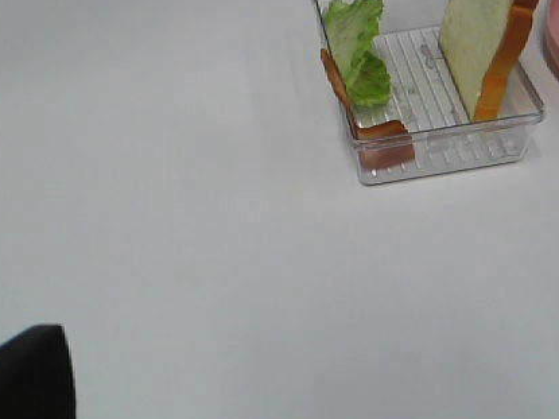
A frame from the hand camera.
The approach-axis offset between the TCP and the lettuce is 42.8 centimeters.
Per the wrist feed, pointing the jaws at the lettuce needs a move up.
The sideways correction needed to align the end effector with the lettuce is 2.7 centimeters to the right.
